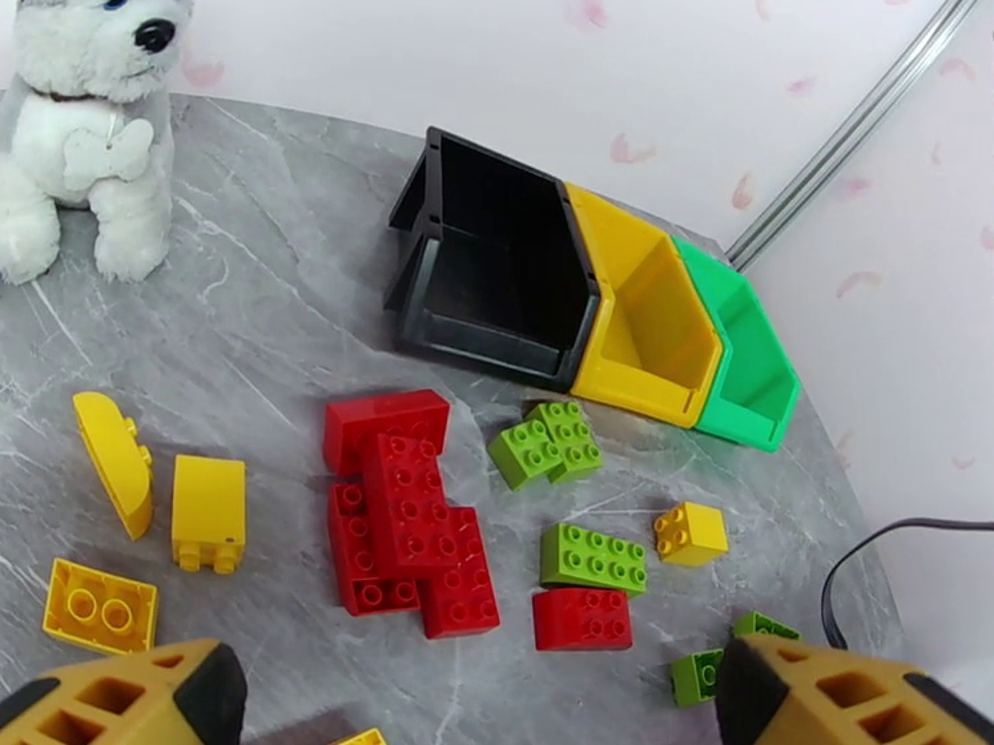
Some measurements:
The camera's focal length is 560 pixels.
- containers position in the image: (632, 318)
